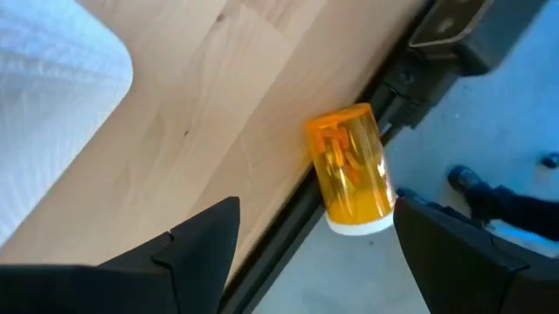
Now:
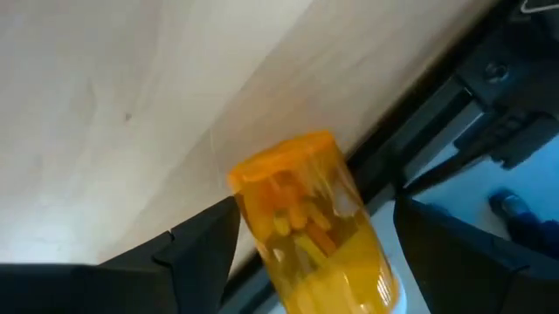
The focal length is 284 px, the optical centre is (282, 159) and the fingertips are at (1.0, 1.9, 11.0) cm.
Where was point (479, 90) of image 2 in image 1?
[398, 89]
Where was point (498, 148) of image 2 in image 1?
[406, 119]
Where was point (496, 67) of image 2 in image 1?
[405, 75]
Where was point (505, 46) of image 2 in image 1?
[408, 63]
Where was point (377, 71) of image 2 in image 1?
[340, 84]
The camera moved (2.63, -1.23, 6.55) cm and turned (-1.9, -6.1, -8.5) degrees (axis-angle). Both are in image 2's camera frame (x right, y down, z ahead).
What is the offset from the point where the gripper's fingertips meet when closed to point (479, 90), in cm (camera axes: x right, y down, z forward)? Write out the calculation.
In image 1: (398, 89)
Lens distortion: small
Corrected for the turn = (398, 89) rotated by (1.9, 6.1, 8.5) degrees = (447, 96)
Disparity in x = 447 - 479 = -32 px
Pixels from centre = 447 - 282 = 165 px
Depth = (focal length · move right - pixels from centre · move ahead) / disparity = (284 · 2.63 - 165 · 6.55) / (-32) = (746.92 - 1080.75) / (-32) = -333.83 / (-32) = 10.4 cm
Right of the camera = (x - centre x) · depth / focal length = (479 - 282) · 10.4 / 284 = 7.2 cm
Down from the camera = (y - centre y) · depth / focal length = (90 - 159) · 10.4 / 284 = -2.5 cm
From the fingertips = (right, down, depth) - fingertips = (7.2, -2.5, 10.4) - (1.0, 1.9, 11.0) = (6.2, -4.4, -0.6) cm
Between the fingers? no
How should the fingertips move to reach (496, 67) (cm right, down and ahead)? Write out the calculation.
In image 1: (405, 75)
Lens distortion: small
Corrected for the turn = (405, 75) rotated by (1.9, 6.1, 8.5) degrees = (457, 82)
Disparity in x = 457 - 496 = -39 px
Pixels from centre = 457 - 282 = 175 px
Depth = (focal length · move right - pixels from centre · move ahead) / disparity = (284 · 2.63 - 175 · 6.55) / (-39) = (746.92 - 1146.25) / (-39) = -399.33 / (-39) = 10.2 cm
Right of the camera ≈ 7.8 cm
Down from the camera ≈ -3.4 cm
From the fingertips = (right, down, depth) - fingertips = (7.8, -3.4, 10.2) - (1.0, 1.9, 11.0) = (6.8, -5.3, -0.8) cm
Between the fingers? no
